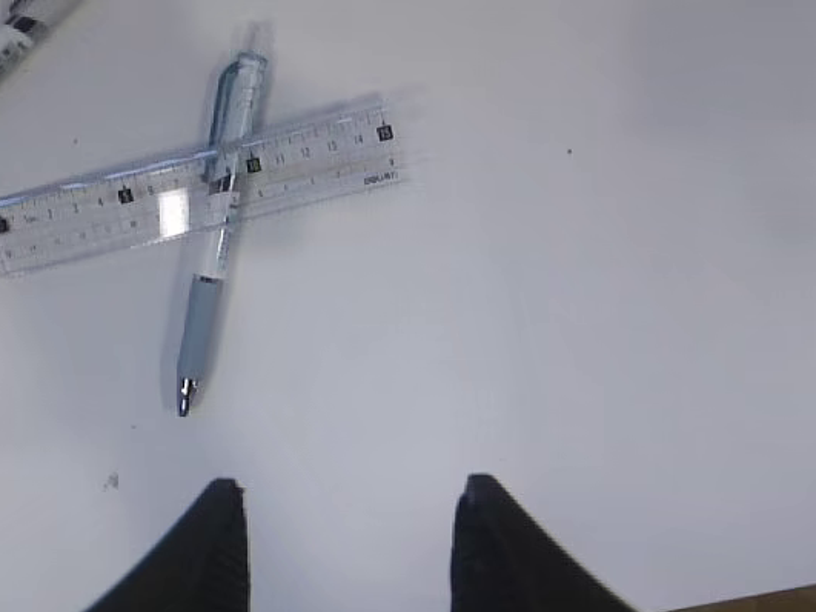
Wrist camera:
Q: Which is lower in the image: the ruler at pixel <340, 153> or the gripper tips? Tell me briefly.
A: The gripper tips are lower in the image.
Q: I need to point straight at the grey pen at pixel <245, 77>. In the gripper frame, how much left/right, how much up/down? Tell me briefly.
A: Move the gripper 3.4 centimetres left and 4.6 centimetres up.
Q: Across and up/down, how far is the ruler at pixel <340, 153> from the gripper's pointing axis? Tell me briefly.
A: Shift 0.1 centimetres right and 2.0 centimetres up.
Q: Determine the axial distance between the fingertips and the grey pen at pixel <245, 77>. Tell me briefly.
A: I'd say 19.6 centimetres.
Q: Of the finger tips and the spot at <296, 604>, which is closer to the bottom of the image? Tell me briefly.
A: The spot at <296, 604> is closer to the bottom edge than the finger tips.
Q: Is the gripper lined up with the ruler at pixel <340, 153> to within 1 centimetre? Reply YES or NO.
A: NO
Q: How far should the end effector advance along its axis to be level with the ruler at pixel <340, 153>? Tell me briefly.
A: 18.6 centimetres from the fingertips.
